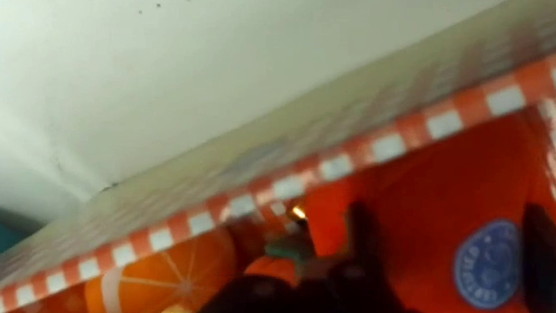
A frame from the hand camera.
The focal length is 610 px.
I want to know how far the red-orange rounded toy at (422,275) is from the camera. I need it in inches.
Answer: 5.8 inches.
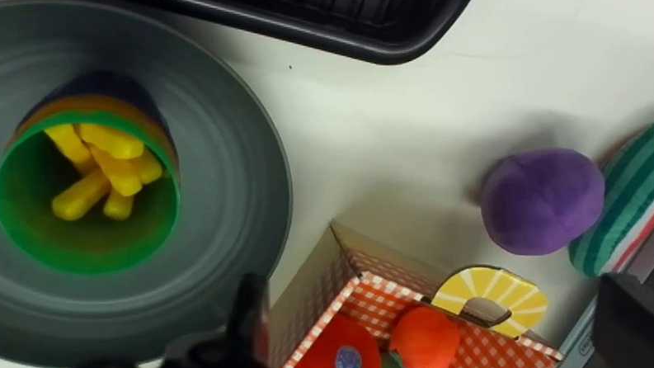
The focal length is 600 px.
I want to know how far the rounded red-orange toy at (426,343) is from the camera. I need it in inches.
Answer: 17.8 inches.
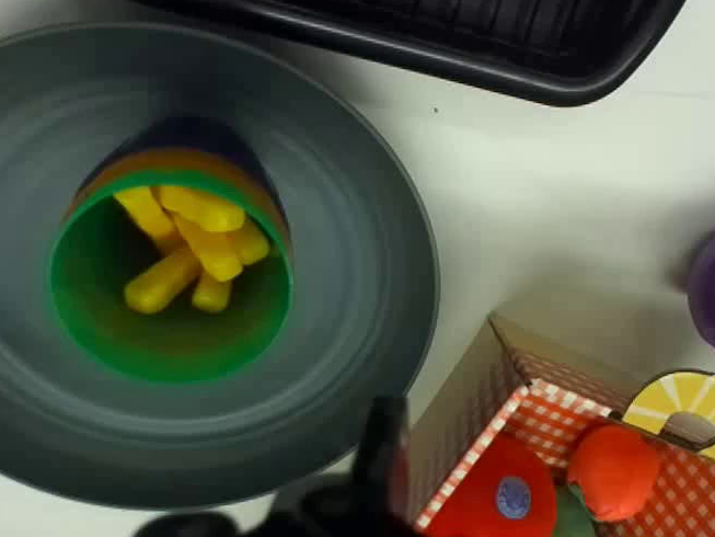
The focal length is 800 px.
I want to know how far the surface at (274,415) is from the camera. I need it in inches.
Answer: 17.6 inches.
